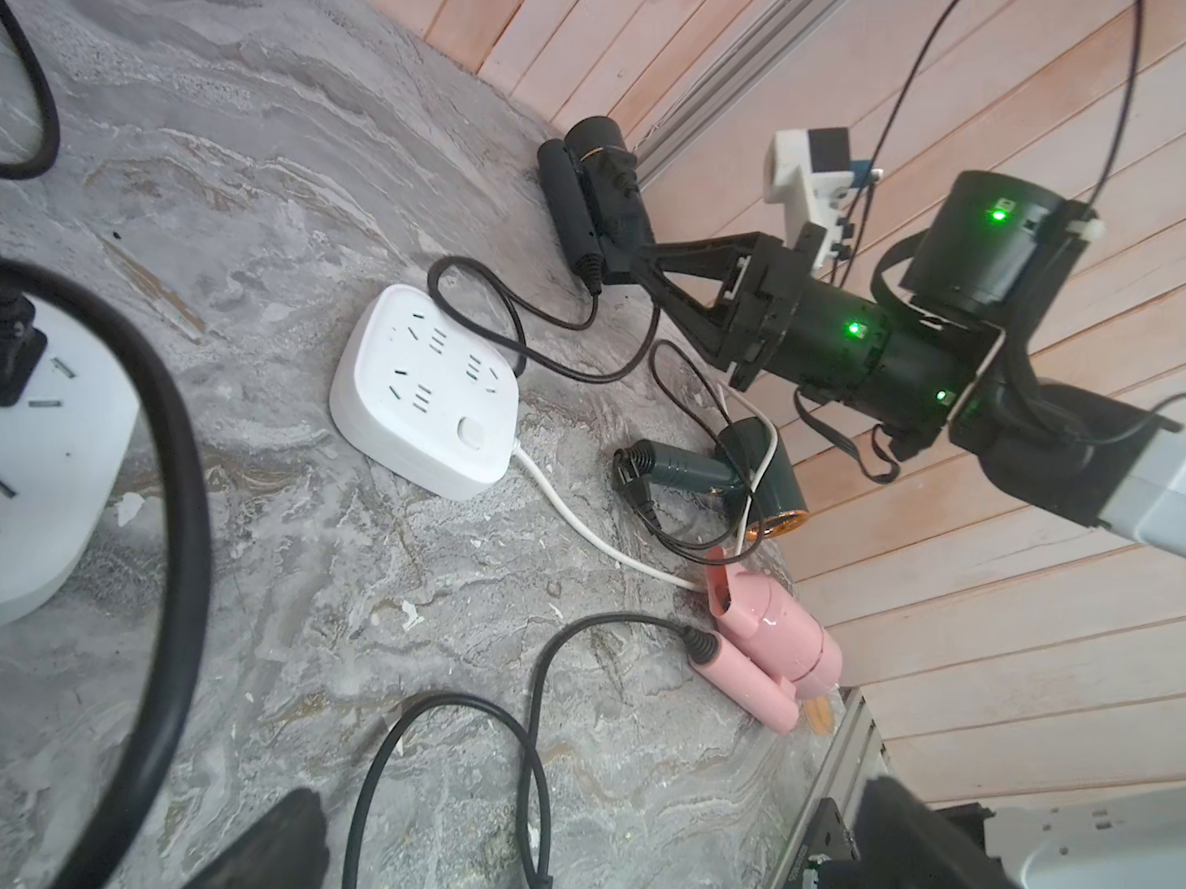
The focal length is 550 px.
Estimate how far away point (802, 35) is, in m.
0.637
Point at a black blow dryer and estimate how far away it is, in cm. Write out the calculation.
Pixel: (587, 174)
Opposite edges: (573, 126), (625, 283)
Size in the image = √((625 - 573)² + (283 - 126)²) = 165 px
Actual size ≈ 15.9 cm
Distance = focal length × actual size / size in the image = 550 × 15.9 / 165 = 53.0 cm
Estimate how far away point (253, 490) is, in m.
0.232
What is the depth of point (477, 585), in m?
0.302
